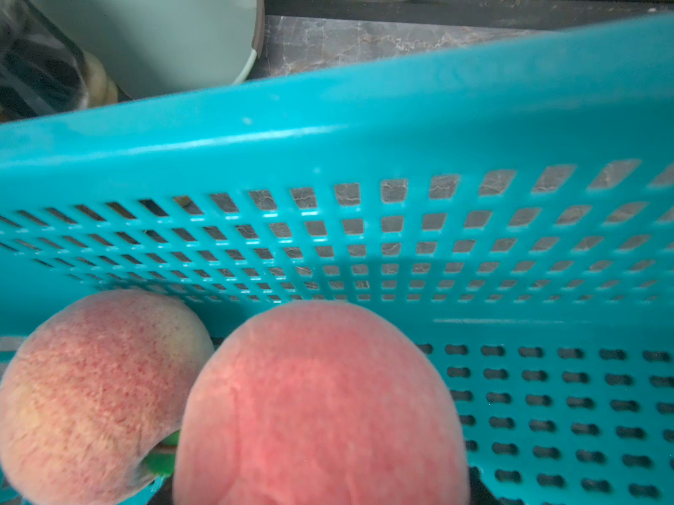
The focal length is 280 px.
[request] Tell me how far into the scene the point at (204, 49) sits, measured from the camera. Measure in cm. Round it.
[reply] approximately 14 cm
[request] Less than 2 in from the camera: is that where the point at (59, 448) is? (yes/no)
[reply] no
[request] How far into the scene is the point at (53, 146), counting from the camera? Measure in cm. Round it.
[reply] approximately 6 cm
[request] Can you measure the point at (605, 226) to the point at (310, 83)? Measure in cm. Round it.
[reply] approximately 8 cm
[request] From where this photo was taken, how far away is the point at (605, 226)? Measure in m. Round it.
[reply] approximately 0.07 m
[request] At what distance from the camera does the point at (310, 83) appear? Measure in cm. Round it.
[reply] approximately 5 cm
